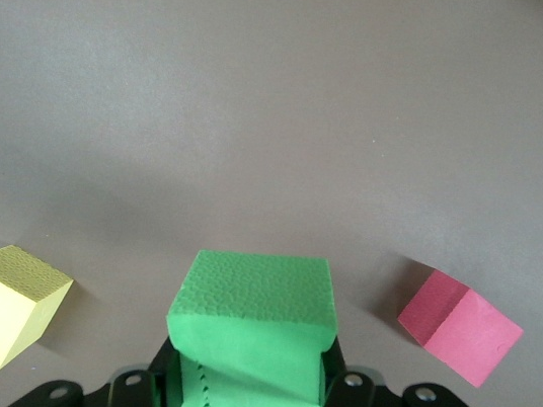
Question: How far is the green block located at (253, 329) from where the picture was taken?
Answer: roughly 13 cm

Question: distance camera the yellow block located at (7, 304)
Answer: roughly 28 cm

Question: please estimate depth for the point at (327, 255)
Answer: roughly 35 cm

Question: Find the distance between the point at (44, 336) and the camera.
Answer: roughly 35 cm

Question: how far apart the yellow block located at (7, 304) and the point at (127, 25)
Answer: roughly 23 cm

